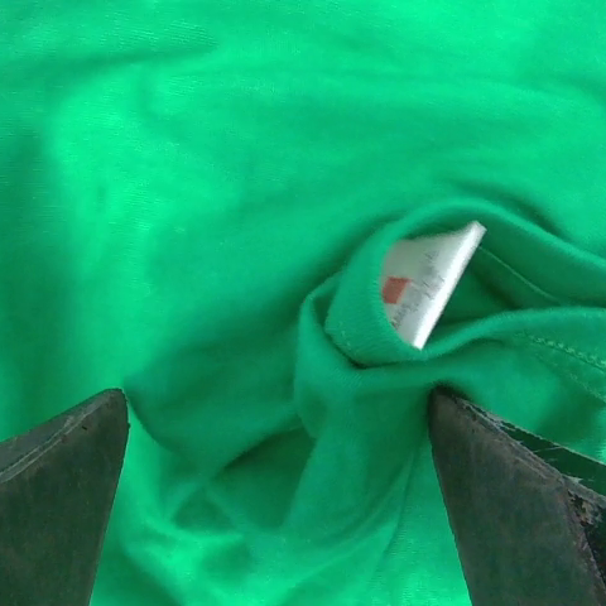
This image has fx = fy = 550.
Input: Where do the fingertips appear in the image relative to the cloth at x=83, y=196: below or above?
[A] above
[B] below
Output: B
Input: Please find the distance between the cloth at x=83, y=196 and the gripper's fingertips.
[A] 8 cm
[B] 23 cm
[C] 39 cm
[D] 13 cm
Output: A
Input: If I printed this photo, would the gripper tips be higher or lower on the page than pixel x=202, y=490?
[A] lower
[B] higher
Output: B
